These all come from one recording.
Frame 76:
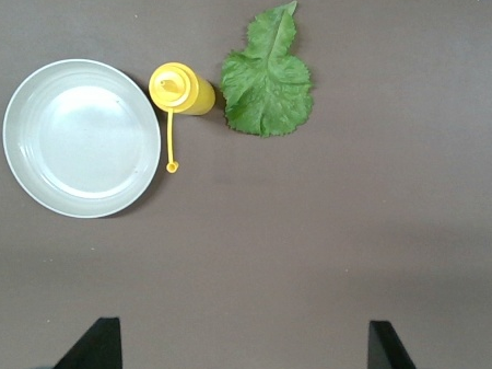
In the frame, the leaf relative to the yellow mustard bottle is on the right.
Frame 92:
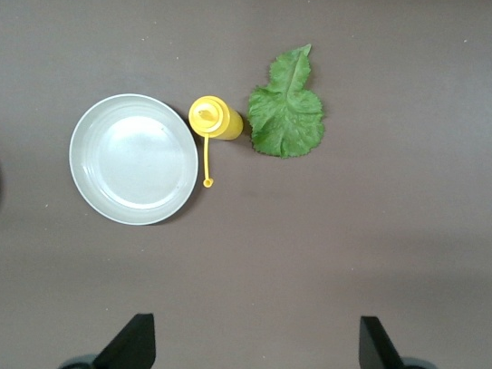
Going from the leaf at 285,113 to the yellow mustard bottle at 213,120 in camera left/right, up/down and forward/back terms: 82 mm to the left, 40 mm down and 135 mm back.
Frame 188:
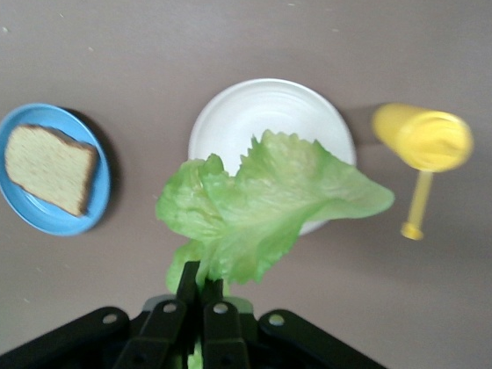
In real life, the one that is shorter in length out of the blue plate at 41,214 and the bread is the bread.
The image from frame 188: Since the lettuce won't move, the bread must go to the right in the image to meet it.
